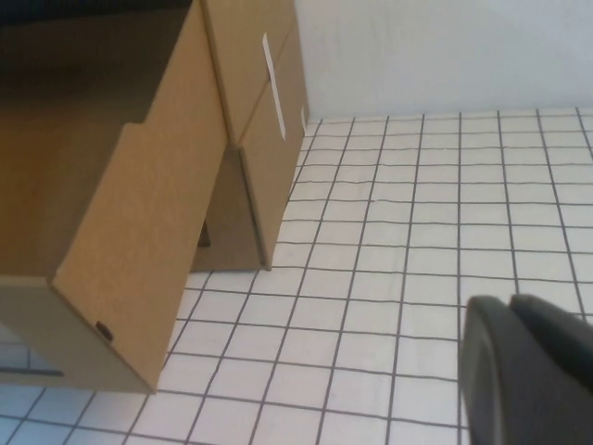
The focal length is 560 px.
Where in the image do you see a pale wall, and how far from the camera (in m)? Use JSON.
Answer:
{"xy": [445, 56], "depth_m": 0.733}

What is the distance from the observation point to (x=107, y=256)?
0.941 feet

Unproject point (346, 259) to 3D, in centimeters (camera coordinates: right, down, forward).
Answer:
(5.8, 3.0, 55.9)

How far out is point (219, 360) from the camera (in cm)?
47.6

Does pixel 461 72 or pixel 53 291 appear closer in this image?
pixel 53 291

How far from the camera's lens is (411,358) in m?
0.45

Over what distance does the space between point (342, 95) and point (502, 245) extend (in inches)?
13.93

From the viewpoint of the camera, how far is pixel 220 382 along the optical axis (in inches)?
17.99

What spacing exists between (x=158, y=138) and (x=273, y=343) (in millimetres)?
219

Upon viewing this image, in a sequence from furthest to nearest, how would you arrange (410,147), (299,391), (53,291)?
(410,147), (299,391), (53,291)

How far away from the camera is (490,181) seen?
63.1cm

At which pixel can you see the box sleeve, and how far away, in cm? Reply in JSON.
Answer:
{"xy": [264, 121], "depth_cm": 55.8}

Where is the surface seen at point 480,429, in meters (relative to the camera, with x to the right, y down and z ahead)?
(0.034, 0.036, 0.101)

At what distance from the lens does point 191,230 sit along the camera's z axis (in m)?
0.40

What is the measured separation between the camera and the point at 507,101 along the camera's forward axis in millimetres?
752

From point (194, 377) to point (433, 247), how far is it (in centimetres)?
25.9

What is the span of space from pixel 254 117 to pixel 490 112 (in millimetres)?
391

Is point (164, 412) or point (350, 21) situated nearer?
point (164, 412)

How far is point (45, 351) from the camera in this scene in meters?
0.31
